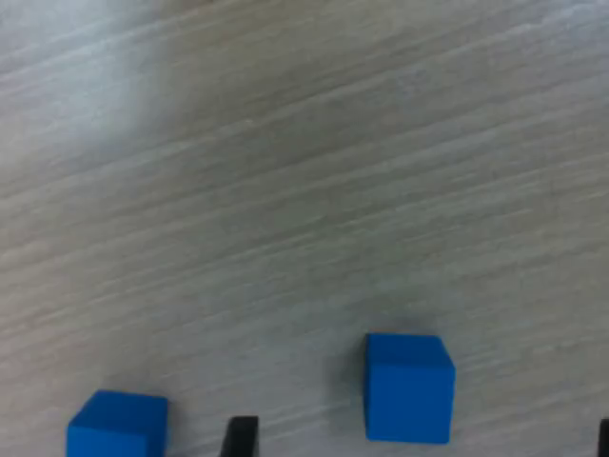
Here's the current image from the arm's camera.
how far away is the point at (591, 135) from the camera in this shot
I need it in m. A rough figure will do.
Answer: 0.18 m
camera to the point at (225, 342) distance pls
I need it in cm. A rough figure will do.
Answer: 20 cm
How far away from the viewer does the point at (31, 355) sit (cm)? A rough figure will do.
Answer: 21 cm
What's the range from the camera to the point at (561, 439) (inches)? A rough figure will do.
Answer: 8 in
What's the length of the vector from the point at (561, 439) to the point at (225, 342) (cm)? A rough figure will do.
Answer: 12 cm
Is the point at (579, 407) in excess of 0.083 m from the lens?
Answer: yes
